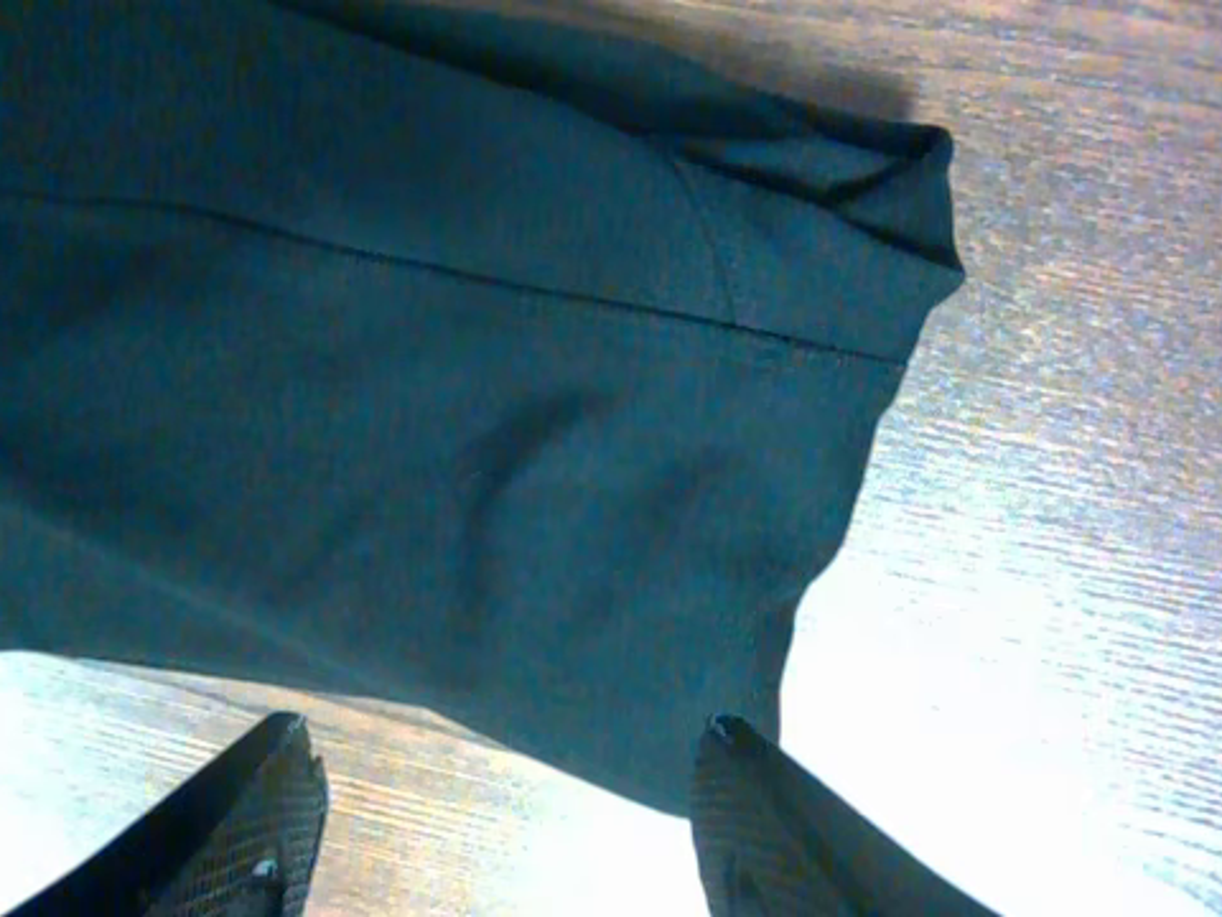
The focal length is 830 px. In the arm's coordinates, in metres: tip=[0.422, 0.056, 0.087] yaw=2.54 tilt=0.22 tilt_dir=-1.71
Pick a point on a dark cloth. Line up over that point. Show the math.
Dark cloth: pixel (304, 347)
Going straight down, the gripper lands at: (546, 519)
Error right in the image: about -0.054 m
Error up in the image: about 0.037 m
Image right, in the arm's axes = (cos(yaw), sin(yaw)) = (cos(2.54), sin(2.54)) = (-0.824, 0.566)
Image up, in the arm's axes = (-sin(yaw), cos(yaw)) = (-0.566, -0.824)
Move = error right * image right + error up * image up = -0.054 * (-0.824, 0.566) + 0.037 * (-0.566, -0.824) = (0.024, -0.061) m
New position = tip + move = (0.422, 0.056) + (0.024, -0.061) = (0.446, -0.005) m
Length of the move = sqrt(0.024^2 + (-0.061)^2) = 0.066 m
Lined up already (within 0.02 m)? 0.066 >= 0.02, so no
